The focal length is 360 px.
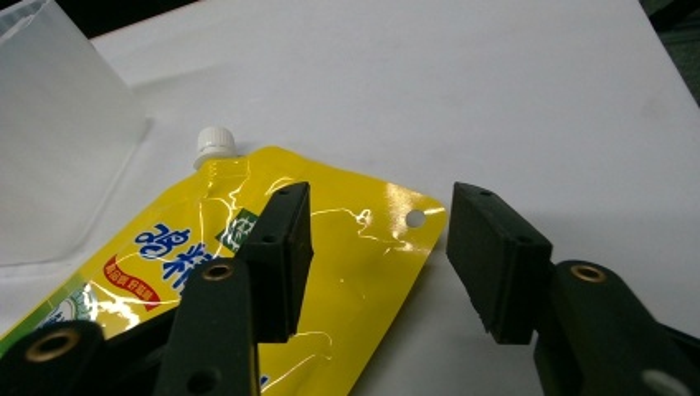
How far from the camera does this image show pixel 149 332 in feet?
0.21

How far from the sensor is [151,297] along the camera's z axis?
0.15m

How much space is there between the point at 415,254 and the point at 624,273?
64 mm

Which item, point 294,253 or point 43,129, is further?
point 43,129

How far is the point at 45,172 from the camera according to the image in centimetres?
19.4

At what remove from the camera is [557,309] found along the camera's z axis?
0.06 meters

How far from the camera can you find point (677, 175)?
0.12 meters

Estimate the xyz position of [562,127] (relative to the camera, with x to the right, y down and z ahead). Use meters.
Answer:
(0.088, -0.029, 0.147)

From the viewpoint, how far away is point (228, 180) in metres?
0.18

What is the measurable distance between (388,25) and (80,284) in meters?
0.22

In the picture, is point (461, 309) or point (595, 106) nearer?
point (461, 309)

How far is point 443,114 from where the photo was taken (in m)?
0.17

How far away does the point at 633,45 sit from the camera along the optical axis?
159 millimetres

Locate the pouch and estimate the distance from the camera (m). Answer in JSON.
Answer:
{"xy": [347, 248], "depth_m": 0.132}

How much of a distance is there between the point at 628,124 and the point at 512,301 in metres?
0.11

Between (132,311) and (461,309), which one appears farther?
(132,311)

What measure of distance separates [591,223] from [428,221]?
56 mm

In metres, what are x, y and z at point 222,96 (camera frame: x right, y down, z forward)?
(-0.091, -0.072, 0.256)
